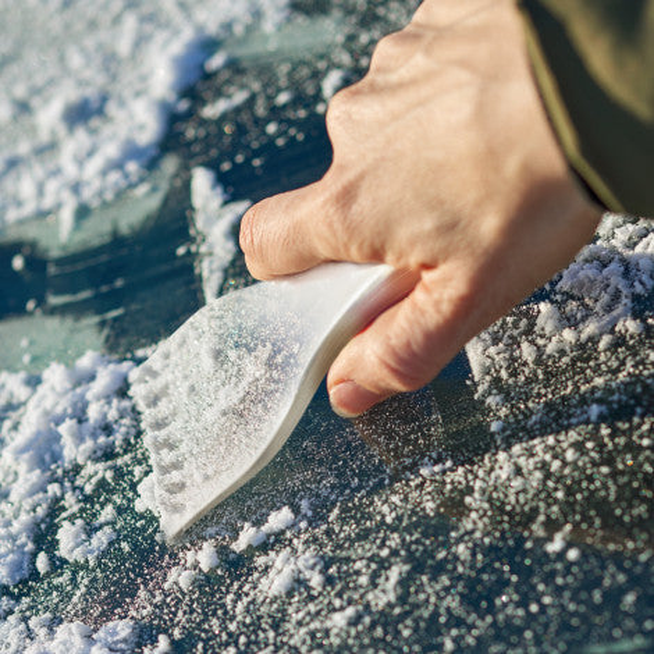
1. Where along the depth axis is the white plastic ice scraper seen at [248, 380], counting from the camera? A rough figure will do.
15 in
